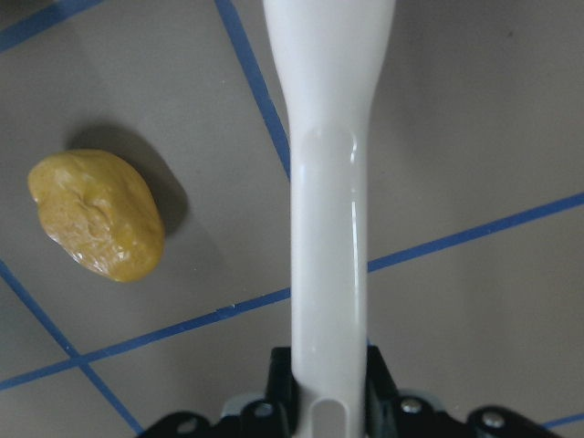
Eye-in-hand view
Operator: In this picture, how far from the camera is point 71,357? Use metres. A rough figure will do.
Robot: 0.37 metres
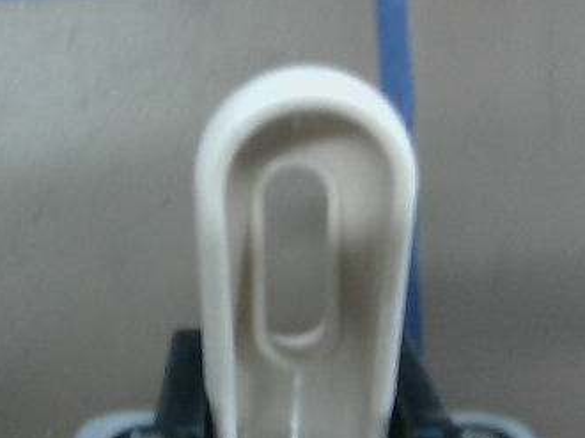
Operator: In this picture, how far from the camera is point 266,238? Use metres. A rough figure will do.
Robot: 0.25 metres
